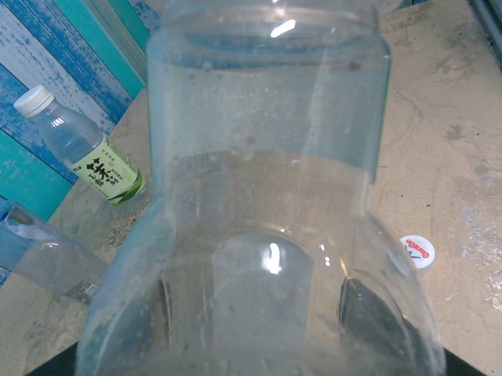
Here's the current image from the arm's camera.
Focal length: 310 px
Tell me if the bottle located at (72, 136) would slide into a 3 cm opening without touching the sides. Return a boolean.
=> False
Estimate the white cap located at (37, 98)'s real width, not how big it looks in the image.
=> It's about 4 cm across.
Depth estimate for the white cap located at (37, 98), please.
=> That's 34 cm.
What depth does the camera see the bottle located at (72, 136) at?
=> I'd say 37 cm.
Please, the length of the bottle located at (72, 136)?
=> Maybe 20 cm.
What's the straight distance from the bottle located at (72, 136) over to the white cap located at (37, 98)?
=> Around 5 cm.
